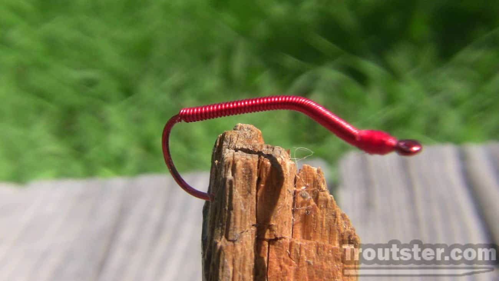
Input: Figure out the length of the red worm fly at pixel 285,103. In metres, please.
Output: Estimated 0.019 metres.
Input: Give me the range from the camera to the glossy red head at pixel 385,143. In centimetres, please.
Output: That's 4.4 centimetres.
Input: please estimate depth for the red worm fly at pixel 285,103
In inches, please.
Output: It's roughly 2.0 inches from the lens.
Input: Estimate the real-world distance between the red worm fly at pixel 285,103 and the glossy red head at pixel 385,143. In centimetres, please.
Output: roughly 0.9 centimetres
